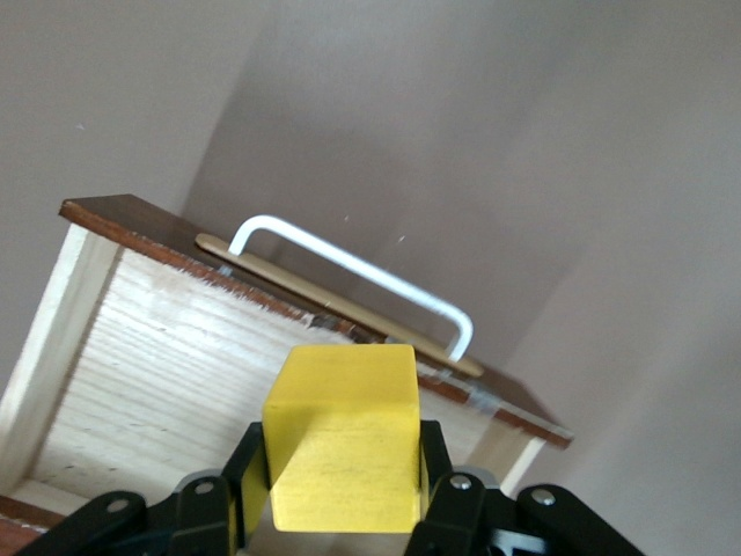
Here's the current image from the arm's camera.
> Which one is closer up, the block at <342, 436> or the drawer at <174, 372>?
the block
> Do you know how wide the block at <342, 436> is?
0.049 m
